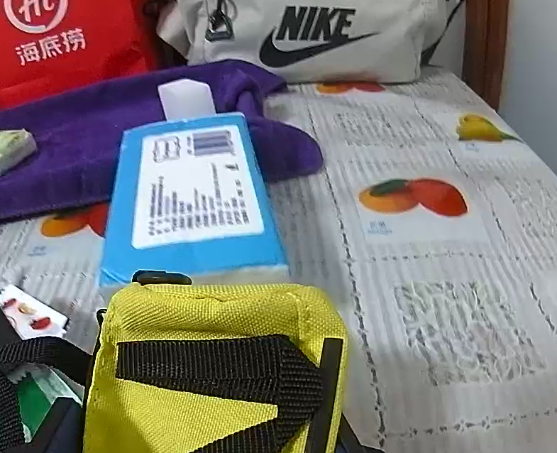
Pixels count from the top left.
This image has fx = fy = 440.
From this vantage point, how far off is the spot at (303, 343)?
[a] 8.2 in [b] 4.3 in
b

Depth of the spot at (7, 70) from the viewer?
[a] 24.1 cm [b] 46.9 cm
b

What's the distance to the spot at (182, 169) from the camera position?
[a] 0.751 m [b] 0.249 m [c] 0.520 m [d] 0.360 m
b

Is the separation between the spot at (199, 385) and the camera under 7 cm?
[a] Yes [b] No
b

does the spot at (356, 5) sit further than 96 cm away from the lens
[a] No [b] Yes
a

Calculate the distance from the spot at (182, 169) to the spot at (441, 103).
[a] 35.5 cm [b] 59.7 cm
a

